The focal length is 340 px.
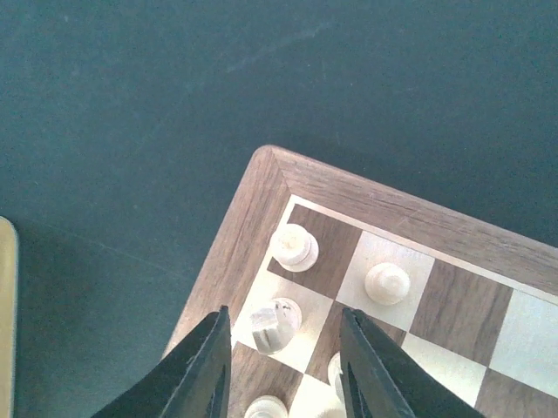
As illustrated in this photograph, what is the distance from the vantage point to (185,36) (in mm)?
199

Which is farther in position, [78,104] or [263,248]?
[78,104]

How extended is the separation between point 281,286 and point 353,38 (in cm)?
13.8

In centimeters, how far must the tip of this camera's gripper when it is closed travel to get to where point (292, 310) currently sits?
2.6

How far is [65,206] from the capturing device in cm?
18.8

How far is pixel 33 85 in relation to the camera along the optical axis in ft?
0.679

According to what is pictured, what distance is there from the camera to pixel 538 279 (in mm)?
126

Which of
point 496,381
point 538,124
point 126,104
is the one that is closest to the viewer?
point 496,381

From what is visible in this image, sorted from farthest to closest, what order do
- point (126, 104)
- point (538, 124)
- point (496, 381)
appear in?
point (126, 104) → point (538, 124) → point (496, 381)

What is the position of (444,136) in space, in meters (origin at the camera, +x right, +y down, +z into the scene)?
(0.083, -0.036, 0.167)

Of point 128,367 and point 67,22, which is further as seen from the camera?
point 67,22

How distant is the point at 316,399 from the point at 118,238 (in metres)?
0.125

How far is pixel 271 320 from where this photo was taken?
102 millimetres

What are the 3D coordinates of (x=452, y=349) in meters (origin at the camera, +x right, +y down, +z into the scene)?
(0.066, 0.052, 0.126)

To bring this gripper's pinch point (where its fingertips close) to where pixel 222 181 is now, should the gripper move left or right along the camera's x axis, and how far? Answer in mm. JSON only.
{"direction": "left", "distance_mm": 30}

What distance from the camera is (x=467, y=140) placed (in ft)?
0.541

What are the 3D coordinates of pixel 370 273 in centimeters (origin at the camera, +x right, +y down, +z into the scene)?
(3.7, 2.4, 13.2)

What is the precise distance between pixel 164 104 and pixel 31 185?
0.293 ft

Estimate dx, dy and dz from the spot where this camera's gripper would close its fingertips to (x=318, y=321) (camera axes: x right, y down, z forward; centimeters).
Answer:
(1.4, 1.1, 3.9)

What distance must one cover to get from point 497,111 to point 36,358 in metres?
0.263

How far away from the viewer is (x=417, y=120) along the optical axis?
170mm

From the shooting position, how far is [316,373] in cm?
13.1

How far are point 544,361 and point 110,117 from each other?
0.761 ft

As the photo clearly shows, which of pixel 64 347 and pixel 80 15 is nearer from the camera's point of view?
pixel 64 347

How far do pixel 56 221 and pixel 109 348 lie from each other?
0.076 m

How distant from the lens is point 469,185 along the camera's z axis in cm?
16.1

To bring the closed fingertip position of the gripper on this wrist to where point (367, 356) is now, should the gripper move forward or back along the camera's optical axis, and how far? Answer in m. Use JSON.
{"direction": "back", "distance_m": 0.029}
